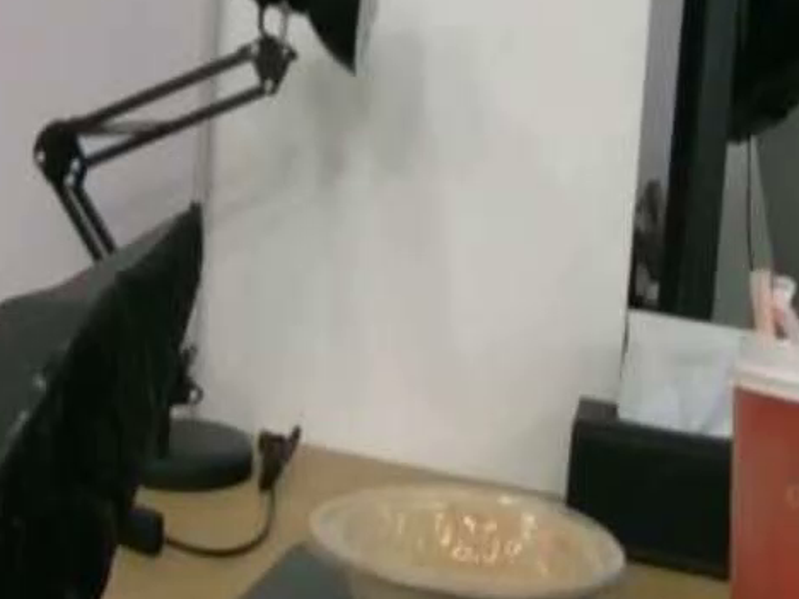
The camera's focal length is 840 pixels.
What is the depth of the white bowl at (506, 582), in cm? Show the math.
Physical span ≈ 16.4 cm
Edge pixels: (350, 582), (612, 582)
Span in pixels = 612 − 350 = 262 px
Distance from the camera = focal length × physical span ÷ span in pixels = 840 × 16.4 ÷ 262 = 52.6 cm
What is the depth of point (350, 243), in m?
1.02
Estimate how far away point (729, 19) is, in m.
1.05
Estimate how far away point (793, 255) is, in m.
2.17
